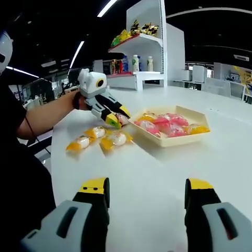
From the spot at x=82, y=74, how far is the bowl at pixel x=169, y=140 (metres)?
Answer:
0.279 m
How far is the round white table at pixel x=237, y=157 from the spot at x=137, y=166 (metres)?
Answer:
0.209 m
Say the depth of the round white table at pixel x=237, y=157. [metres]
Answer:
0.131 m
how far is it the red marshmallow at pixel x=122, y=121 to the spot at x=232, y=147
[metres]
Answer:
0.292 m
Could you estimate how far the spot at x=105, y=90 is from the camera (metres)?
Answer:
0.343 m
From where this photo was taken, how far away is the bowl at pixel x=169, y=140 (metres)?
Answer:
0.186 m
